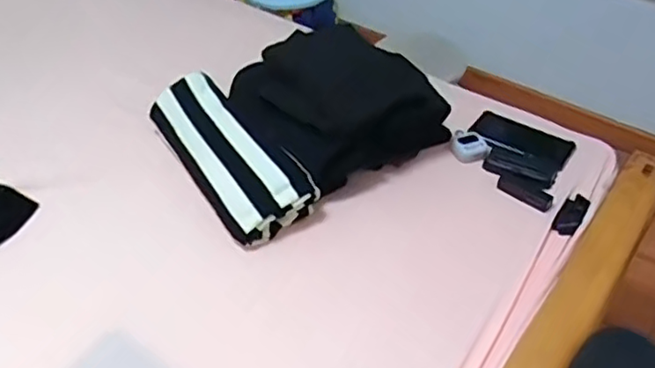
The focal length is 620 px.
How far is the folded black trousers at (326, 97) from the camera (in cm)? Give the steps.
Opposite edges: (273, 43), (404, 160)
Real size ≈ 28.7 cm
Apparent size = √((404 − 273)² + (160 − 43)²) = 176 px
Depth = focal length × real size ÷ apparent size = 620 × 28.7 ÷ 176 = 101.1 cm
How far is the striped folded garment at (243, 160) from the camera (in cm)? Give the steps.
Opposite edges: (181, 77), (285, 226)
Real size ≈ 28.3 cm
Apparent size = √((285 − 181)² + (226 − 77)²) = 182 px
Depth = focal length × real size ÷ apparent size = 620 × 28.3 ÷ 182 = 96.4 cm
